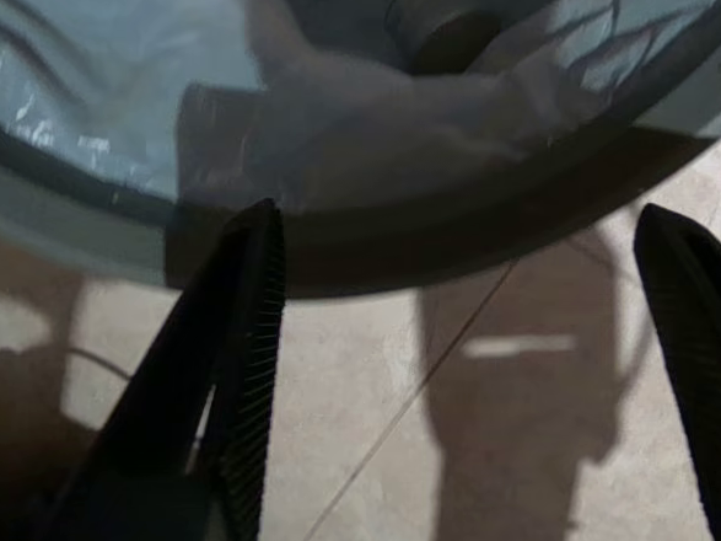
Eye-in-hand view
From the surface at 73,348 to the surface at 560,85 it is 0.434 m.
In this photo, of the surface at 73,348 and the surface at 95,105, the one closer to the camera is the surface at 95,105.
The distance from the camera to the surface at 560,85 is 0.180 m.
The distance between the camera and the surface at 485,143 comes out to 0.182 m.
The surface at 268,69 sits 0.165 m from the camera.
